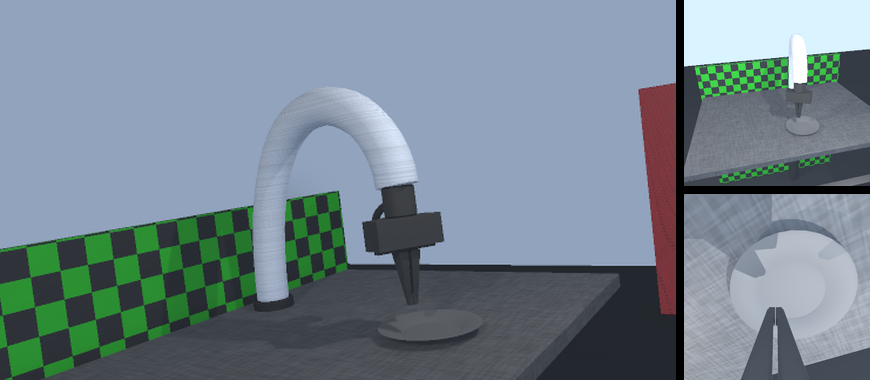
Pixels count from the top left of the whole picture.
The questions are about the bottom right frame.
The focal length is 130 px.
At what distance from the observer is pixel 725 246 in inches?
6.16

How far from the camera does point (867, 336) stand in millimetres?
235

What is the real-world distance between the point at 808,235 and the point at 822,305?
10.7 centimetres

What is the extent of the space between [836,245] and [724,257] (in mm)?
136

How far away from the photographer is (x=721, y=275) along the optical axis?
175 millimetres

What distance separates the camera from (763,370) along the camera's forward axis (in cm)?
6.9

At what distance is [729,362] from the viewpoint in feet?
0.915

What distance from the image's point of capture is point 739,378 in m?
0.311

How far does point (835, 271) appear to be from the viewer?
160 millimetres

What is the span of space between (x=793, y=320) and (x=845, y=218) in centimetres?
15.6

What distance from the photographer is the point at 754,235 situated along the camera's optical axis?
0.150 meters

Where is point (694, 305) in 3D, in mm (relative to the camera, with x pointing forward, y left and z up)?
(202, 134, -30)

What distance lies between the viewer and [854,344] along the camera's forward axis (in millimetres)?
246

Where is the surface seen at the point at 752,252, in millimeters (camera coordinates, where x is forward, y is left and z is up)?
(144, 29, 40)

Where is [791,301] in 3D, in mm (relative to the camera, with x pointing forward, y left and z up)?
(191, -21, -21)

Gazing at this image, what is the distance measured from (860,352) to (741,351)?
526mm
